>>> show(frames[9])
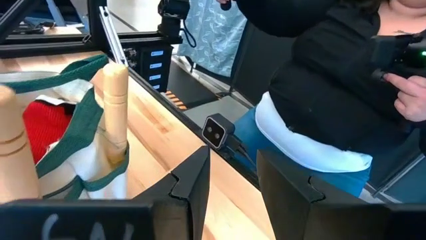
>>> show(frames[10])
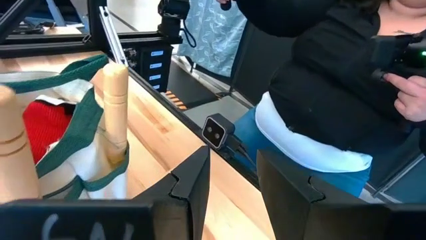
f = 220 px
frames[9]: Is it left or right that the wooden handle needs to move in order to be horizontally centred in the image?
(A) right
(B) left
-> (A) right
